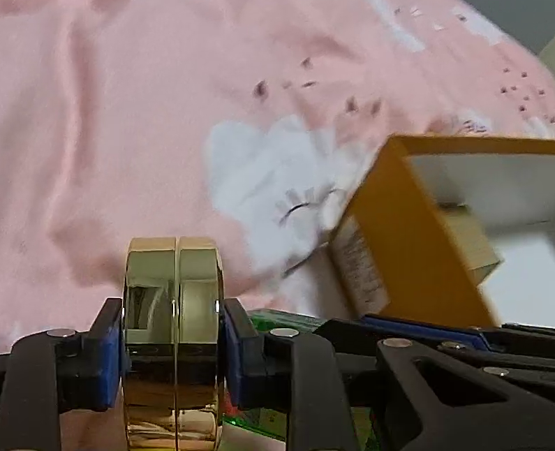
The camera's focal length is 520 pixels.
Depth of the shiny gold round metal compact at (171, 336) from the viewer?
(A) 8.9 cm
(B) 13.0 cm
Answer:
(B) 13.0 cm
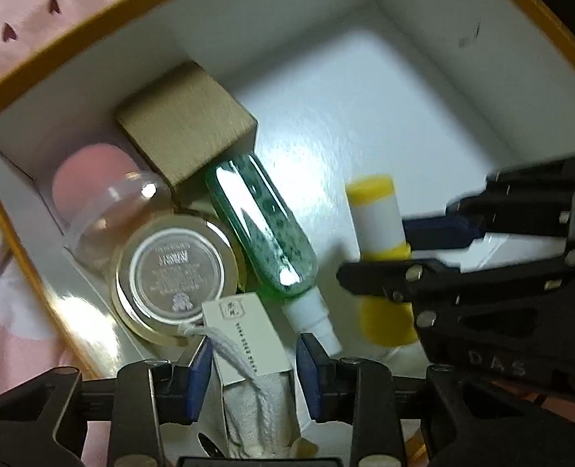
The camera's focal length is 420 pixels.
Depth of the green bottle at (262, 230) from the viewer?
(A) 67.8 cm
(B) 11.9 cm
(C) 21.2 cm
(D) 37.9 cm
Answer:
(C) 21.2 cm
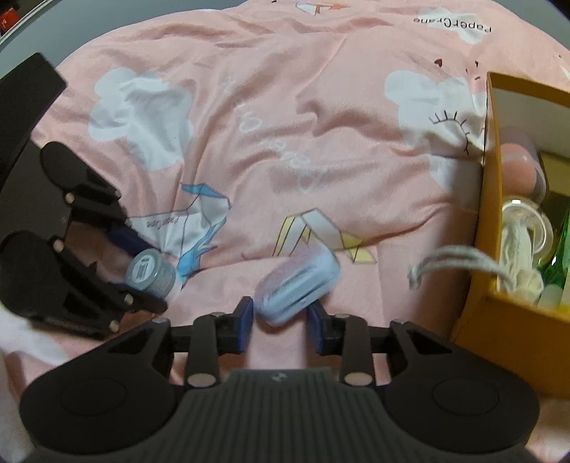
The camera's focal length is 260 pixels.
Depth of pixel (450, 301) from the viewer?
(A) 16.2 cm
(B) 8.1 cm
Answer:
(A) 16.2 cm
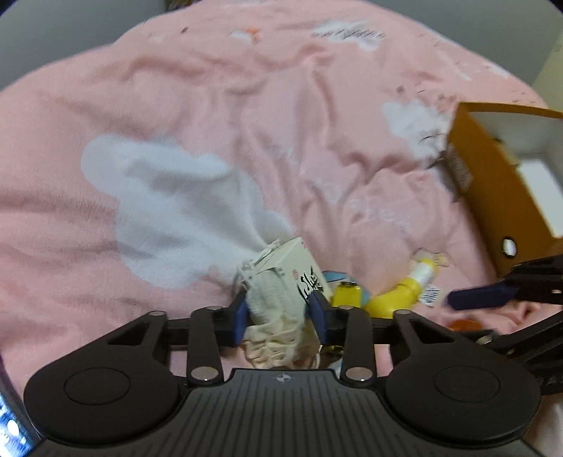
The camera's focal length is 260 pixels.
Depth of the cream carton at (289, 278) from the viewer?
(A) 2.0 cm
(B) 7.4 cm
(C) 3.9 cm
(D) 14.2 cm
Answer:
(D) 14.2 cm
